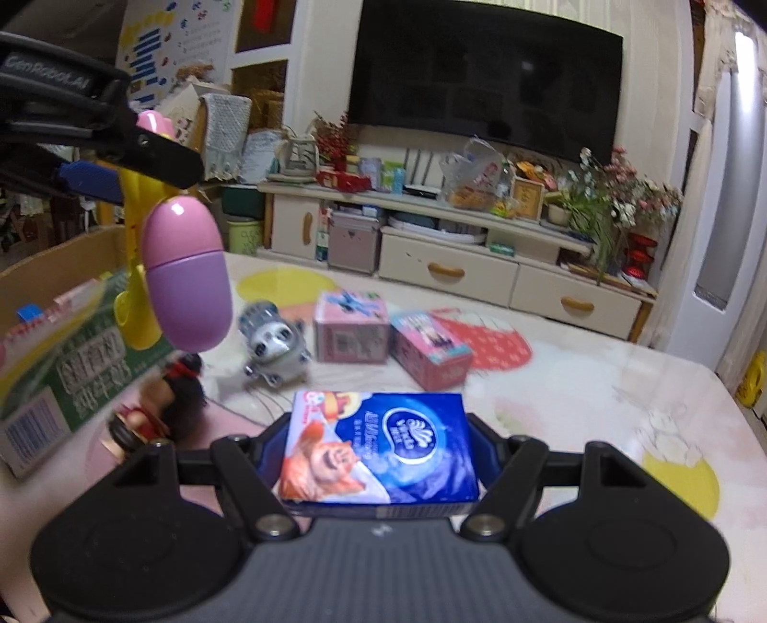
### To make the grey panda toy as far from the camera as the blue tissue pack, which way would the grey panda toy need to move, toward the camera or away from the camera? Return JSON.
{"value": "toward the camera"}

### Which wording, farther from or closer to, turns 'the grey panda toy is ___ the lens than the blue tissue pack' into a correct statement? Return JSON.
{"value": "farther from"}

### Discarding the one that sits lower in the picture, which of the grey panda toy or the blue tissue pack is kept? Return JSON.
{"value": "the grey panda toy"}

